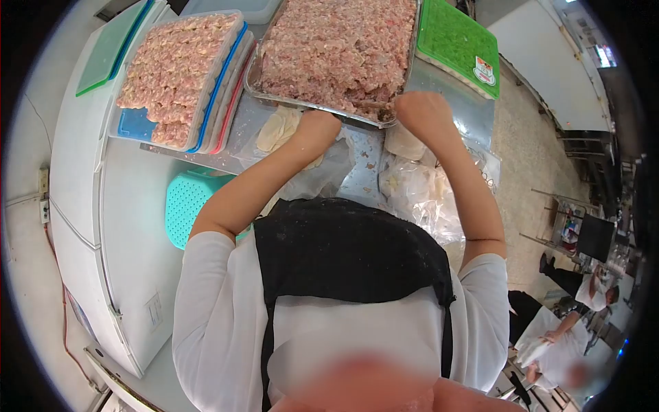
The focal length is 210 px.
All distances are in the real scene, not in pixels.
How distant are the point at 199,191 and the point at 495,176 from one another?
3.076 feet

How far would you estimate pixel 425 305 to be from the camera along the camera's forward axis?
19.2 centimetres

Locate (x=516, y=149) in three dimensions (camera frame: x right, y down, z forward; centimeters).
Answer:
(169.1, -53.3, 125.7)

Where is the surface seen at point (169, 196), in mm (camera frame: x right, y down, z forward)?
(-647, -51, 688)

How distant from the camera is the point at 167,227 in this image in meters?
0.71

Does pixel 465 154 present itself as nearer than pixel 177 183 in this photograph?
Yes

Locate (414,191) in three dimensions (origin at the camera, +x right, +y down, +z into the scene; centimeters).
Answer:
(18.3, -3.5, 41.9)

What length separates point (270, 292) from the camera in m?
0.18

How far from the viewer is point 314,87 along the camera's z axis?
1.309 ft

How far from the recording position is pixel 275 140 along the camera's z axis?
400 mm

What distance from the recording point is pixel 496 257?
0.24m

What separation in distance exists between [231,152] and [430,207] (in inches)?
18.54

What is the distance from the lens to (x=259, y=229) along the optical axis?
9.31 inches

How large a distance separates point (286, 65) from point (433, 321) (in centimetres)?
48.0

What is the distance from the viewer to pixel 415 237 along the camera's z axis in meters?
0.24

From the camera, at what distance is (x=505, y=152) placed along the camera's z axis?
128.5 centimetres

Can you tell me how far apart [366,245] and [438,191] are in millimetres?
303

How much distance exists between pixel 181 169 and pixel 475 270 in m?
0.97

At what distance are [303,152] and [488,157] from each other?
0.44 m
